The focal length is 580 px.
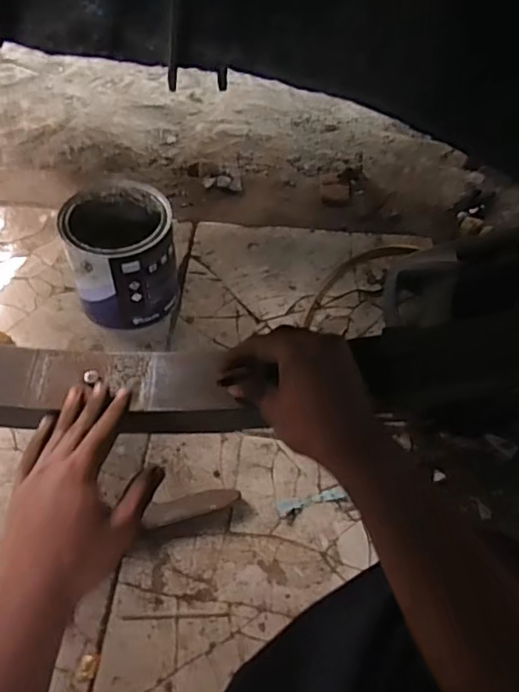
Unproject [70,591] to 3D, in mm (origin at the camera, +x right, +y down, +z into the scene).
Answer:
(-118, 154, 359)

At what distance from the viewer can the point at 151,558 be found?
2.147 feet

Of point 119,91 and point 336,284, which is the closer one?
point 336,284

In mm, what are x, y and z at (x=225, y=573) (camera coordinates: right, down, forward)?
(-38, 255, 645)

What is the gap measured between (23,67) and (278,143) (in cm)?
57.4

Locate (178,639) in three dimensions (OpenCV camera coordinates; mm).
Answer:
(-85, 307, 601)

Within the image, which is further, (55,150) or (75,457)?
(55,150)

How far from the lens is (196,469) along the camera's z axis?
0.723 meters

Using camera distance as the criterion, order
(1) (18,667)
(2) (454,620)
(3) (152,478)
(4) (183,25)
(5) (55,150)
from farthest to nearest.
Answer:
(5) (55,150) → (3) (152,478) → (2) (454,620) → (1) (18,667) → (4) (183,25)

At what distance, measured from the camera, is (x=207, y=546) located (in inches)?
26.19

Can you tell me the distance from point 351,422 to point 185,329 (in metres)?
0.470

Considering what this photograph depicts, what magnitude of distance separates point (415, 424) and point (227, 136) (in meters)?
0.652

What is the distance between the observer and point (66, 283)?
88.7 cm

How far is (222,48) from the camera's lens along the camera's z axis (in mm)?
260

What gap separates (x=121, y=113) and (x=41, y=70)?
23.4cm

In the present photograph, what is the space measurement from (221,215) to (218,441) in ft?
1.374

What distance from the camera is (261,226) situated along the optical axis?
3.183 feet

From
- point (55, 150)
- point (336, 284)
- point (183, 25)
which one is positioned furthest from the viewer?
point (55, 150)

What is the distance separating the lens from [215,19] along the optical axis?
25.4cm

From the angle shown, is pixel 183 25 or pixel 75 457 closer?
pixel 183 25

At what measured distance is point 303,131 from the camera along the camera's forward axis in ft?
3.686

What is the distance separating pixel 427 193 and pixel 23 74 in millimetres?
849

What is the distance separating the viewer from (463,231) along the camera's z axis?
0.925 meters
